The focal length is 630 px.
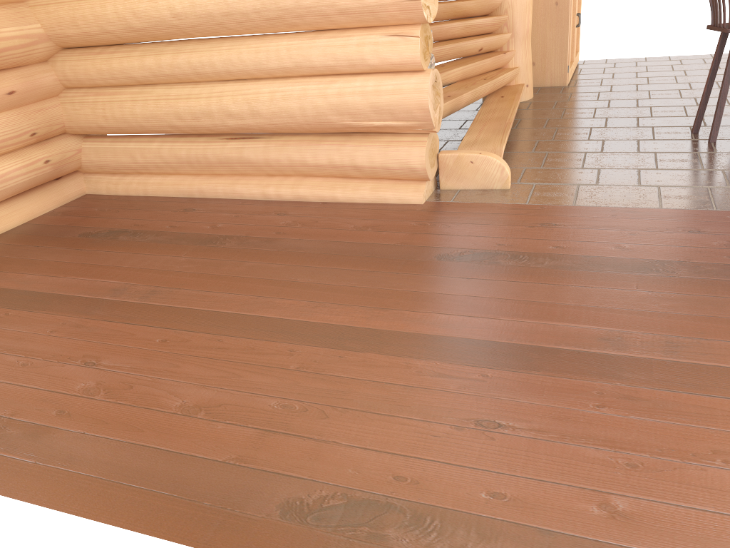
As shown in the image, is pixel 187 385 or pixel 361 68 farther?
pixel 361 68

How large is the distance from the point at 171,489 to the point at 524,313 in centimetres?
171

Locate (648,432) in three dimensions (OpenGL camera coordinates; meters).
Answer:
(0.97, -0.54, -2.17)

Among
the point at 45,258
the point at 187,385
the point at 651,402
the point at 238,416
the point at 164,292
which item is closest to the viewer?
the point at 651,402

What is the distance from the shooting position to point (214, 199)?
501cm

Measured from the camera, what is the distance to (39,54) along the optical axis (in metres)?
4.96

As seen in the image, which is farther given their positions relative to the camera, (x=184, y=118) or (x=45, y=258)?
(x=184, y=118)

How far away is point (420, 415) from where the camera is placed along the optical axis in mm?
2370

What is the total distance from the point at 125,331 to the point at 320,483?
61.8 inches

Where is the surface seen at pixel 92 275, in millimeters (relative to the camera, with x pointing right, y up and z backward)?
(-1671, -11, -3874)

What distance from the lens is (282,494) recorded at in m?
2.08

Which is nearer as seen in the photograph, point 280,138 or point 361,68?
point 361,68

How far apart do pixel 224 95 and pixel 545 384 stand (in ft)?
10.8

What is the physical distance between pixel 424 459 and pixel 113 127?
416cm

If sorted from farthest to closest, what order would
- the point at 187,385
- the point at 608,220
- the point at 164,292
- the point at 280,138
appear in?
the point at 280,138, the point at 608,220, the point at 164,292, the point at 187,385

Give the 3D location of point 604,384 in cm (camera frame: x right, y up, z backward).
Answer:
(92, -43, -243)

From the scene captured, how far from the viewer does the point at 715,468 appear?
1994 mm

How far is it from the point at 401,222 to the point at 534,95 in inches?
158

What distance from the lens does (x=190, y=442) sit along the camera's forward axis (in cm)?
236

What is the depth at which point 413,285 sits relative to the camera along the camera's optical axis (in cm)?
333

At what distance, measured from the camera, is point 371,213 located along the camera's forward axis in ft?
14.3

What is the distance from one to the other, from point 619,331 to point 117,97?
4.17 meters

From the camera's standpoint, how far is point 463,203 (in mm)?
4381
